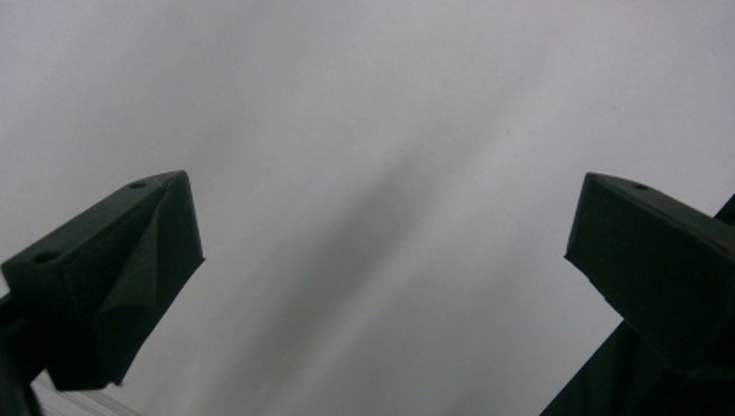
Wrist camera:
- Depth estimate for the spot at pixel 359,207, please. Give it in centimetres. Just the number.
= 15.3
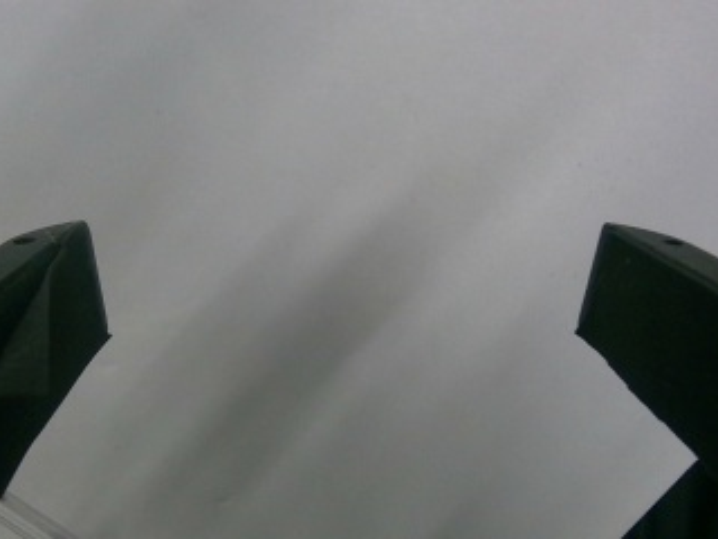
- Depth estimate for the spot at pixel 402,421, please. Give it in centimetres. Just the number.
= 15.5
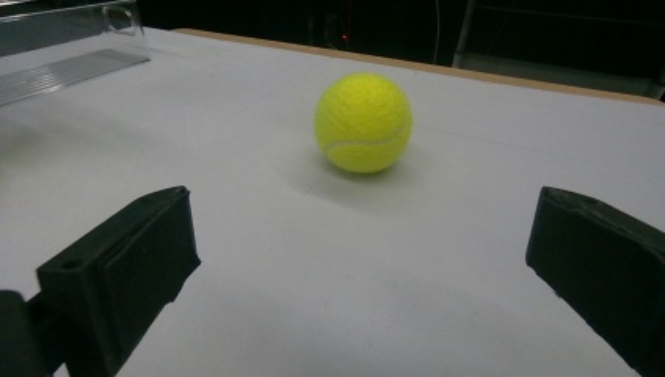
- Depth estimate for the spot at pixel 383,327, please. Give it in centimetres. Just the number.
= 15.1
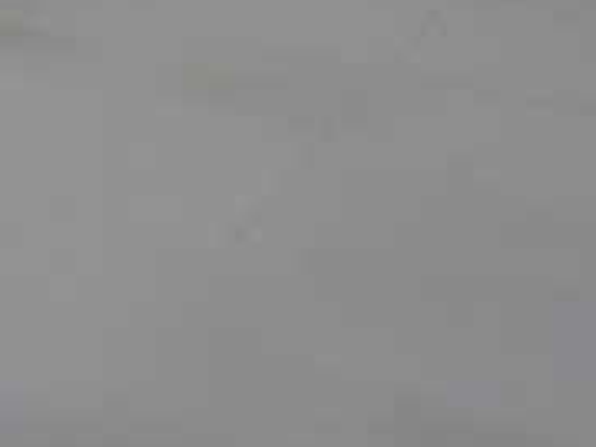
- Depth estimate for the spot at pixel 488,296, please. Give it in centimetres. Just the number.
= 20.2
